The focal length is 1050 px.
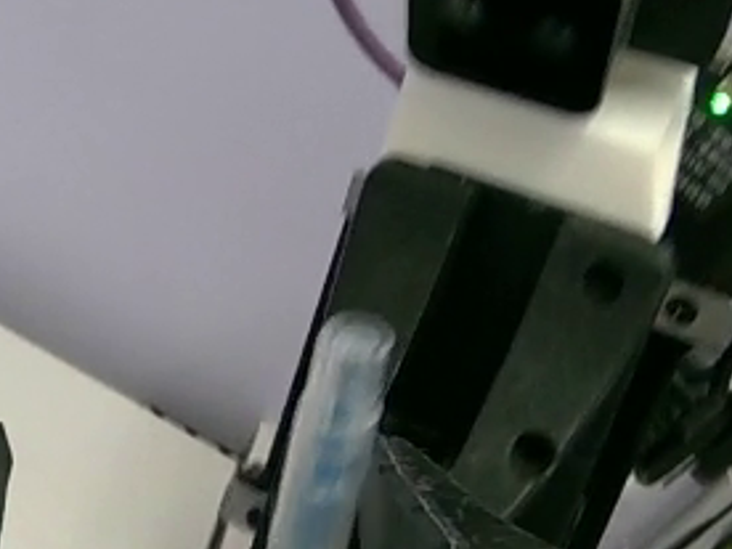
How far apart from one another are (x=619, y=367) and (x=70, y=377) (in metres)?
0.613

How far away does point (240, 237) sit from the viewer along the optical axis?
0.740 metres

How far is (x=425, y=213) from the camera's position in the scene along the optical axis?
0.664 feet

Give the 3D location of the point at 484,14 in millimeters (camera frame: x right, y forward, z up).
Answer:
(21, 201, 48)

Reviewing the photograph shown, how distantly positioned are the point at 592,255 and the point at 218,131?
0.536 m

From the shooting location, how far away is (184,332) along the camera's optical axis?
78.1 cm

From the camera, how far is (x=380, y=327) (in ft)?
0.649

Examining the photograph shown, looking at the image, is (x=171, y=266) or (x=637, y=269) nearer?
(x=637, y=269)

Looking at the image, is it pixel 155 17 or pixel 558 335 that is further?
pixel 155 17

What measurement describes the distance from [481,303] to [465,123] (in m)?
0.037

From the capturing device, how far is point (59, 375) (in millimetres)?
738

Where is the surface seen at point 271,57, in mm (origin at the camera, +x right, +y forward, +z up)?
(-62, 677, 139)

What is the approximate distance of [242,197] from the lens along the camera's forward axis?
72.6 centimetres

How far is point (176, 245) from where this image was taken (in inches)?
29.42

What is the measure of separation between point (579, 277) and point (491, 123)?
1.54 inches

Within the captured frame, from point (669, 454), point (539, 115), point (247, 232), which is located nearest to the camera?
point (539, 115)

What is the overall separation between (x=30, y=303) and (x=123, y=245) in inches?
3.87

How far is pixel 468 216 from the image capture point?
0.674 feet

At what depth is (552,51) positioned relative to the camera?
0.662 ft

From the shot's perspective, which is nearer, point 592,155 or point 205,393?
point 592,155

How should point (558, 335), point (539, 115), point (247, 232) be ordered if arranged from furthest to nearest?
1. point (247, 232)
2. point (539, 115)
3. point (558, 335)

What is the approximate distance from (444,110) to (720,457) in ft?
1.866

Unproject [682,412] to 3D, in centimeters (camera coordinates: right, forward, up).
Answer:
(9.4, 32.6, -4.2)
